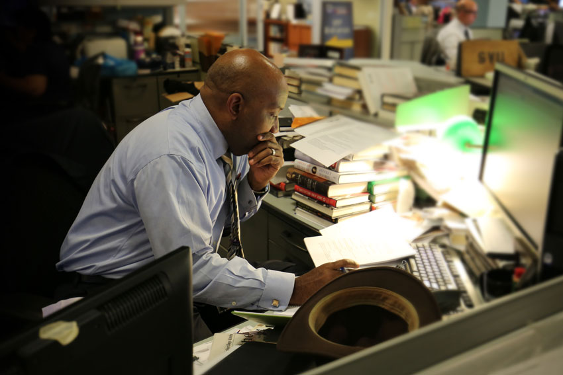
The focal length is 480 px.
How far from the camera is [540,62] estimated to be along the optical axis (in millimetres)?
3621

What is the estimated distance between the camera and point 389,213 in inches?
51.8

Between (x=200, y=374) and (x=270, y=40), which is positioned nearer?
(x=200, y=374)

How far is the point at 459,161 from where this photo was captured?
1.44 metres

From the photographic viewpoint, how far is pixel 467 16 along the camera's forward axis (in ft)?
14.3

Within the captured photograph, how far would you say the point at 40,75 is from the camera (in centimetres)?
277

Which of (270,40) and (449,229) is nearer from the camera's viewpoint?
(449,229)

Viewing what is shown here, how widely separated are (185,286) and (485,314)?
449 millimetres

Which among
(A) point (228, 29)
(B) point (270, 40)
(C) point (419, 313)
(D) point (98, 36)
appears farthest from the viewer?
(B) point (270, 40)

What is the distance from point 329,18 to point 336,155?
11.7 ft

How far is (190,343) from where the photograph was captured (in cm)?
60

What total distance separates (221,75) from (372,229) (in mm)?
564

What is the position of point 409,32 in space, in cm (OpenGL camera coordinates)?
(125, 152, -466)

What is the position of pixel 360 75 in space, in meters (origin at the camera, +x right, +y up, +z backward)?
(0.45, 0.63, -2.68)

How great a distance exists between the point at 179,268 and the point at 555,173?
0.58m

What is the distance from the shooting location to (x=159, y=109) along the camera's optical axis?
119cm

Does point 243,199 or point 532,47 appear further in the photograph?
point 532,47

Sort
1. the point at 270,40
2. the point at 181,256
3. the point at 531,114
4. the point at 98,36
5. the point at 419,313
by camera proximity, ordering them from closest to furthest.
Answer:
the point at 181,256
the point at 419,313
the point at 531,114
the point at 98,36
the point at 270,40

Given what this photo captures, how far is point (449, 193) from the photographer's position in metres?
1.25

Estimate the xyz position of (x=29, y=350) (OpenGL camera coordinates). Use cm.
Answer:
(-24, -15, -45)

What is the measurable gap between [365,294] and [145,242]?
56 cm

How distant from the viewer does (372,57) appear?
4758 millimetres

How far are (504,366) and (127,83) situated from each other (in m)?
1.04
